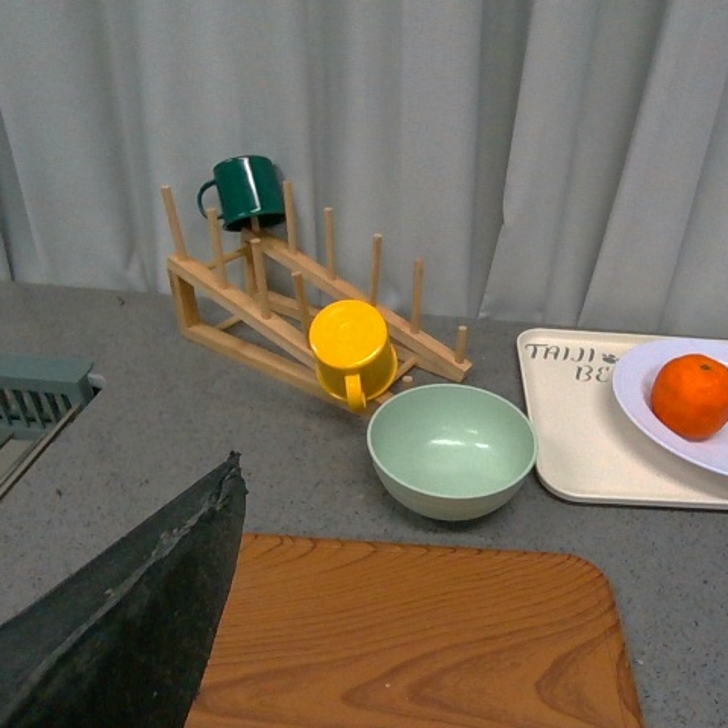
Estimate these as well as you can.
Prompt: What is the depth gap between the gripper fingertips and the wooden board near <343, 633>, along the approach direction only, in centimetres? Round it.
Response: 17cm

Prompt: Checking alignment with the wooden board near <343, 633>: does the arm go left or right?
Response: left

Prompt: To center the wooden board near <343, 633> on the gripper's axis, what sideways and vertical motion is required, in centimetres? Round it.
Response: 7cm to the left, 27cm down

